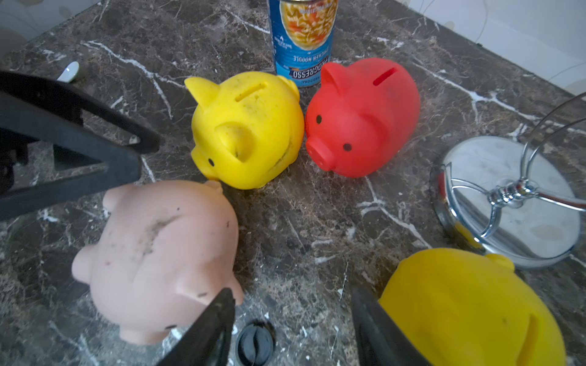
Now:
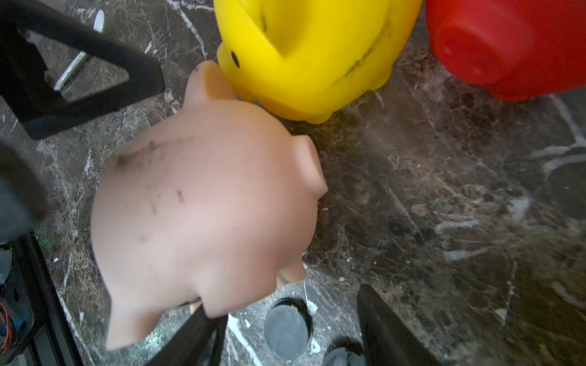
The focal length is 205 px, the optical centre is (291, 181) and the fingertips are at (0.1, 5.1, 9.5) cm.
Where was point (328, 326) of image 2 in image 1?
[244, 313]
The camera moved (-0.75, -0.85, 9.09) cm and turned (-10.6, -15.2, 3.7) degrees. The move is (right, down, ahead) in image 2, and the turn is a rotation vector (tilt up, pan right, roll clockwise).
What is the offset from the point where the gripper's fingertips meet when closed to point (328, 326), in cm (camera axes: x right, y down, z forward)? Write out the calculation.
Match in image 1: (244, 313)
Lens distortion: small
Without the rotation = (244, 313) rotated by (10.6, 15.2, -3.7) degrees = (308, 263)
Parallax in y = 263 - 326 = -63 px
Pixels from centre = 263 - 181 = 82 px
Depth = (focal length * move down - pixels from centre * move ahead) / parallax = (205 * (-0.85) - 82 * 9.09) / (-63) = (-174.25 - 745.38) / (-63) = -919.63 / (-63) = 14.6 cm
Right of the camera ≈ 2.6 cm
Down from the camera ≈ 9.6 cm
From the fingertips = (right, down, depth) - fingertips = (2.6, 9.6, 14.6) - (0.1, 5.1, 9.5) = (2.5, 4.5, 5.1) cm
Would closing now pinch that exact spot? no
